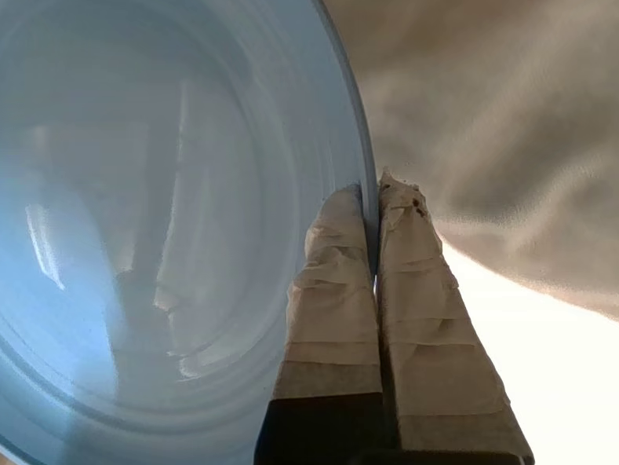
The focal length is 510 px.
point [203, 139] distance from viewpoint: 179 mm.
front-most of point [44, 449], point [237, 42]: Point [237, 42].
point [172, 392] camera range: 199 mm.
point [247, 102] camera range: 167 mm.
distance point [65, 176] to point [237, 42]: 90 mm.
